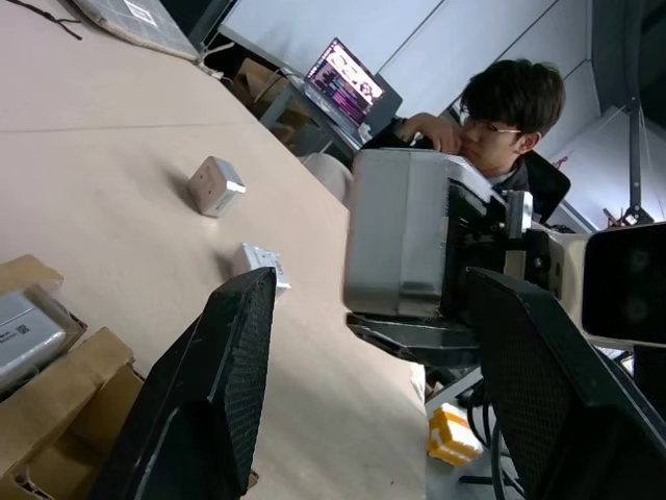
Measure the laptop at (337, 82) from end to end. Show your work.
True span ~ 28.3 cm
Endpoints: (316, 62), (369, 111)
Span in pixels = sqrt((369 - 316)**2 + (111 - 62)**2) = 72 px
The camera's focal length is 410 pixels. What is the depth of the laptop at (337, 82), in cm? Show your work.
Depth = focal length * true span / span in pixels = 410 * 28.3 / 72 = 161.2 cm
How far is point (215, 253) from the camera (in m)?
0.336
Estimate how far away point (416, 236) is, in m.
0.104
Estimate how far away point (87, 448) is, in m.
0.163
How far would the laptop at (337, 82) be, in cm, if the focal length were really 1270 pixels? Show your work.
Depth = focal length * true span / span in pixels = 1270 * 28.3 / 72 = 499.2 cm
